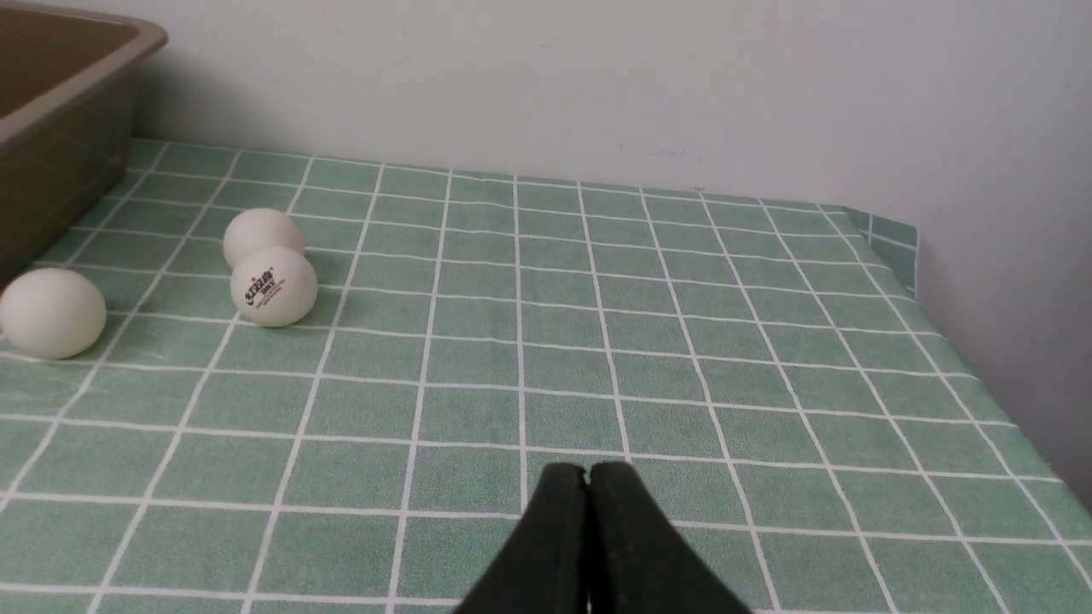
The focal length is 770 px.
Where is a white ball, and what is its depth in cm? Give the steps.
Pixel: (51, 301)
Edges: (53, 269), (53, 359)
Span in pixels = 359 − 269 = 90 px
True span ≈ 3.9 cm
Distance from the camera = focal length × true span ÷ span in pixels = 770 × 3.9 ÷ 90 = 33.4 cm
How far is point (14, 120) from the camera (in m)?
0.33
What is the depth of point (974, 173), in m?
0.59
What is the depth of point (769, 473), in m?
0.35
